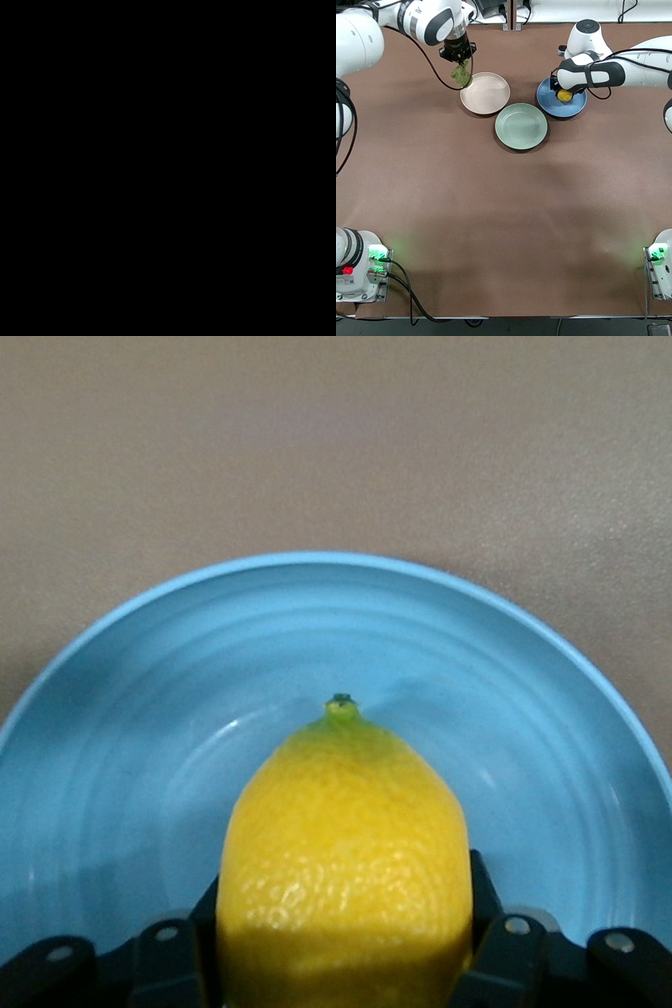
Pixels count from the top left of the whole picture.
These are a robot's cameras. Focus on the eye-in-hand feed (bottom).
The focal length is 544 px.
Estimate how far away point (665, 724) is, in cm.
16.1
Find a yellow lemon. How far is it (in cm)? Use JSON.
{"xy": [345, 868], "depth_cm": 10.3}
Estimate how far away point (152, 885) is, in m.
0.16
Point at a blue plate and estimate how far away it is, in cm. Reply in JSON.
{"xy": [109, 756], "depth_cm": 15.5}
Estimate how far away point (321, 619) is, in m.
0.15
